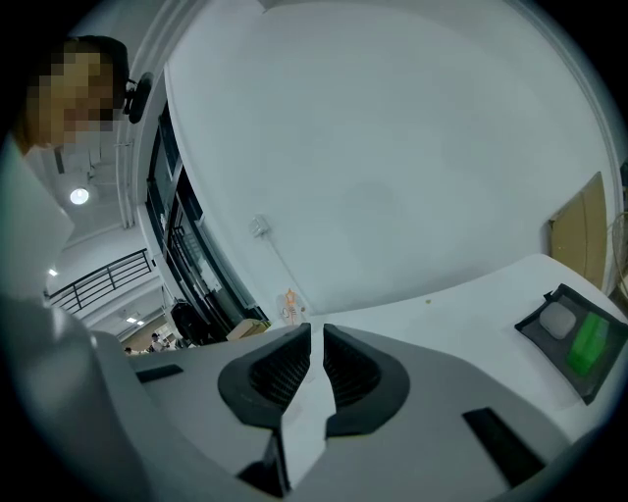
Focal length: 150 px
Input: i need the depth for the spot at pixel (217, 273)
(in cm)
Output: 162.7
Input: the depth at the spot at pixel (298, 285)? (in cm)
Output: 70.3
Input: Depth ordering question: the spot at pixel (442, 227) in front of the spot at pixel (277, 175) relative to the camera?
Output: yes
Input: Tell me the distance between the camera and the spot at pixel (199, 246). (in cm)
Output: 158.5
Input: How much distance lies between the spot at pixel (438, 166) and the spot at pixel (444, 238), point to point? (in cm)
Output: 22.4
